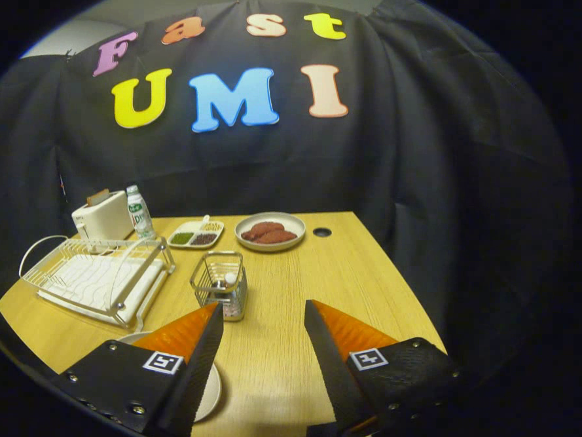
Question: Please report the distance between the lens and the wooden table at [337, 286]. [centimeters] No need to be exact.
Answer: 39 centimetres.

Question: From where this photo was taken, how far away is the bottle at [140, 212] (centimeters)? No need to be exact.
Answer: 51 centimetres.

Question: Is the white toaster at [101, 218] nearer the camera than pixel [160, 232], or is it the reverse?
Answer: The white toaster at [101, 218].

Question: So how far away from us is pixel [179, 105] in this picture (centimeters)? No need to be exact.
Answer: 63 centimetres.

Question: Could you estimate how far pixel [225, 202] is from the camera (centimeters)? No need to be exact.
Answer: 84 centimetres.

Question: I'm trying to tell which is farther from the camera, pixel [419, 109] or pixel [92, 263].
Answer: Pixel [419, 109].

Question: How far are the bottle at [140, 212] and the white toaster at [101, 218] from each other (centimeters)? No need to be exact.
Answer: 13 centimetres.

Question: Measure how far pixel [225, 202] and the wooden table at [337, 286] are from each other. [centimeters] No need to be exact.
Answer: 61 centimetres.

